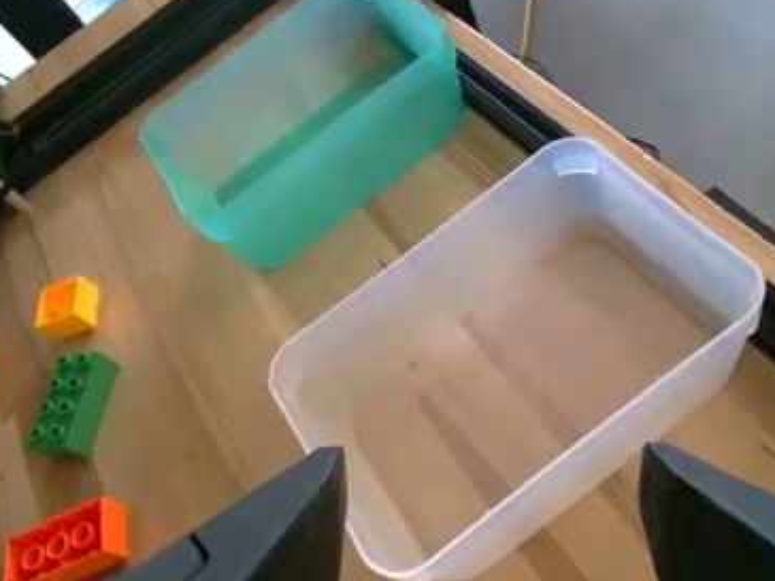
### Assuming x increases rightward, does the white bin at pixel [522, 388] have a smaller x-coordinate than the image's centre pixel?
No.

### Moving the white bin at pixel [522, 388] away from the photo's centre by pushing: which side is the pusher on, right or left?
Left.

